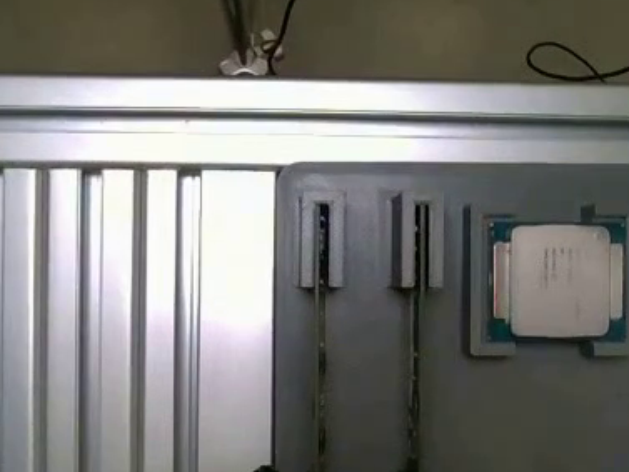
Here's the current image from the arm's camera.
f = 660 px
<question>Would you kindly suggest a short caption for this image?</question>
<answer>Computer parts in a grey fixture</answer>
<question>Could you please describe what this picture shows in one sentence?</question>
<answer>A grey panel holds a computer processor and two thin upright boards in slotted holders, next to silver metal rails, with some dark cables in the background.</answer>
<question>Relative to the camera, is the spot at x=324, y=449 farther off than the spot at x=462, y=60?</question>
<answer>No.</answer>
